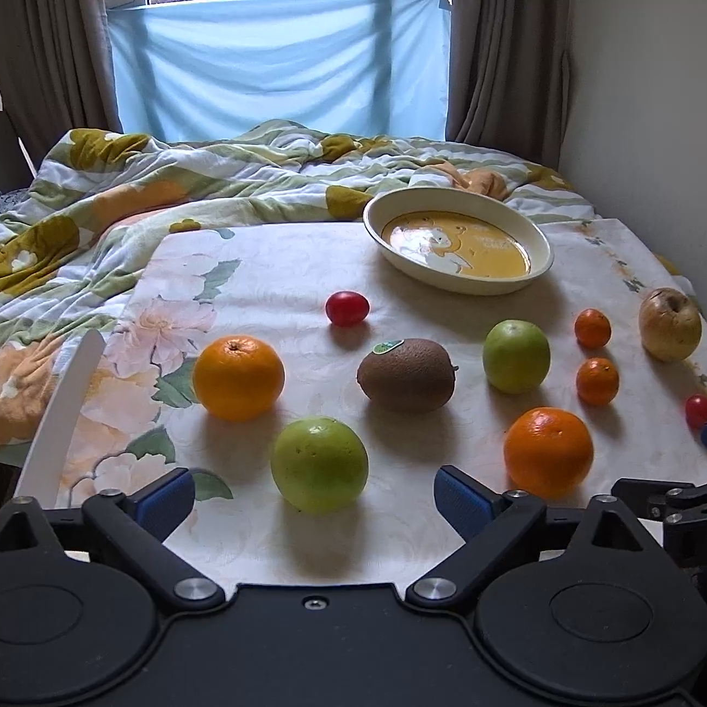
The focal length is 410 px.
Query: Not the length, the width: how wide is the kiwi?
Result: The width of the kiwi is 6.3cm.
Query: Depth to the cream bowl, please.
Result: Relative to the camera, the cream bowl sits at a depth of 31.5cm.
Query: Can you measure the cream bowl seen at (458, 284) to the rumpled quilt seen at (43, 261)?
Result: The vector from the cream bowl to the rumpled quilt has a length of 88.5cm.
